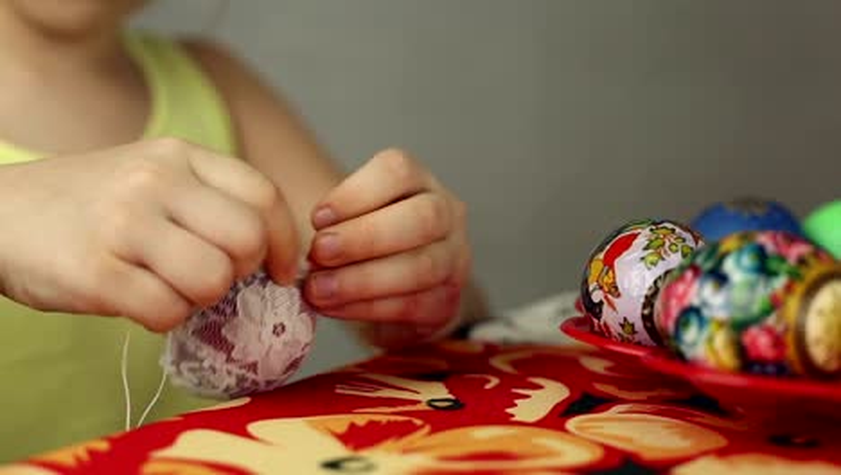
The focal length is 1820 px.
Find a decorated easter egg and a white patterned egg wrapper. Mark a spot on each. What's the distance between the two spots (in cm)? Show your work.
Decorated easter egg: at (633, 277), depth ≈ 62.1 cm
White patterned egg wrapper: at (241, 340), depth ≈ 61.9 cm
Difference across the image ≈ 13.5 cm
Depth difference = 62.1 - 61.9 = 0.2 cm
Distance = sqrt(difference across the image^2 + depth difference^2) = sqrt(13.5^2 + 0.2^2) = 13.5 cm
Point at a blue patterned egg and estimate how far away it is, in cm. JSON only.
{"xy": [744, 218], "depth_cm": 75.2}
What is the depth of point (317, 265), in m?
0.649
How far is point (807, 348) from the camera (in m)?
0.531
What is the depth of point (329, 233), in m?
0.645
